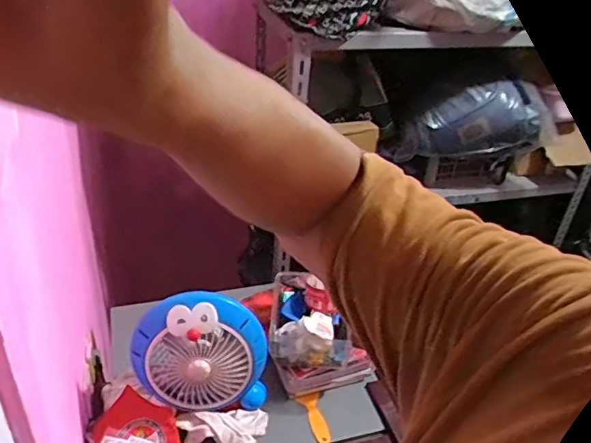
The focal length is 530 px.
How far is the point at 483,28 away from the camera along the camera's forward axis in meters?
1.326

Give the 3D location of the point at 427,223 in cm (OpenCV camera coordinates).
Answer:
(8.6, 0.2, 34.7)

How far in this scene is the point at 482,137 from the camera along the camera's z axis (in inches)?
60.64

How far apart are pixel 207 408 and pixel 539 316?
2.691 feet

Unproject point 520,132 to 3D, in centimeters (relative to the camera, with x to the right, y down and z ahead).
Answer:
(65.9, -26.1, 156.2)

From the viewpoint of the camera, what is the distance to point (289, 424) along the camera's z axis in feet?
3.383

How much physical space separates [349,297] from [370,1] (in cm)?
104.5

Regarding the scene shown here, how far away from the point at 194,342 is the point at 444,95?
1.106 meters

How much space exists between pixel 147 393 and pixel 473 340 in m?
0.837

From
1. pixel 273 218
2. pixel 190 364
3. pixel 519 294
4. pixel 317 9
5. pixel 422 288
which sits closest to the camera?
pixel 519 294

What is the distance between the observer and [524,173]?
5.682 ft

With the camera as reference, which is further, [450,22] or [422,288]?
[450,22]

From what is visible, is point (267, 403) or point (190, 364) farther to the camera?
point (267, 403)

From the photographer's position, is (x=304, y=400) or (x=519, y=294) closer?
(x=519, y=294)

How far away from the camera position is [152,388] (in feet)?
3.182

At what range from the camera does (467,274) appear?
0.318 m

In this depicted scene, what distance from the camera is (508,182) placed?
5.634ft

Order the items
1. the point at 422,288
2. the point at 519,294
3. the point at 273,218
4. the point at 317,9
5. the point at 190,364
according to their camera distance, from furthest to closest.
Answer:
1. the point at 317,9
2. the point at 190,364
3. the point at 273,218
4. the point at 422,288
5. the point at 519,294

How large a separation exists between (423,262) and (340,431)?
2.611 feet

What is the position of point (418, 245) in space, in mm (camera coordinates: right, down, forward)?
(77, 15, 335)

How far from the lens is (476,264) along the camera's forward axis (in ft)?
1.038

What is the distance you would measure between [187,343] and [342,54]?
30.76 inches

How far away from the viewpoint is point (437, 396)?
311 millimetres
